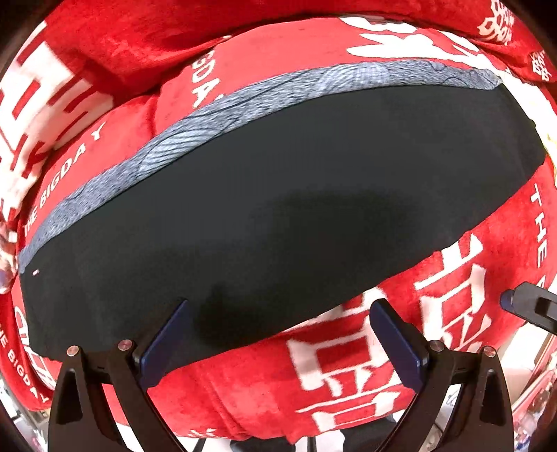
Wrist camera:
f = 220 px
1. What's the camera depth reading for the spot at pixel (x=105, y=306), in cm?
16.5
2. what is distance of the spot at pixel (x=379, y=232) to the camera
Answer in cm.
15.9
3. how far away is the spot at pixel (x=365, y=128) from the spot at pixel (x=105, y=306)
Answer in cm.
31.6
